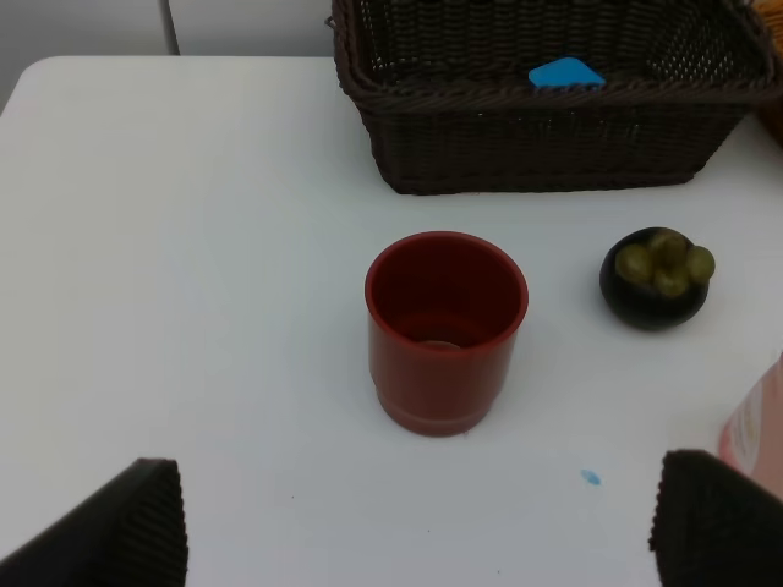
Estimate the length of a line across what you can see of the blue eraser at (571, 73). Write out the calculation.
Real size ≈ 5.8 cm
Edge pixels: (529, 73), (600, 73)
Apparent size = 600 - 529 = 71 px
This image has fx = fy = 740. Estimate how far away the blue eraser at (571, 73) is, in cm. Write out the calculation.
Depth = focal length × real size / apparent size = 740 × 5.8 / 71 = 60.5 cm
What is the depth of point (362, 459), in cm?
42.2
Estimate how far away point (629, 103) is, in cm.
47.7
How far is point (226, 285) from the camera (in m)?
0.50
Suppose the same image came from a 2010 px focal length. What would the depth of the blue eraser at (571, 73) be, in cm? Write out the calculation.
Depth = focal length × real size / apparent size = 2010 × 5.8 / 71 = 164.2 cm
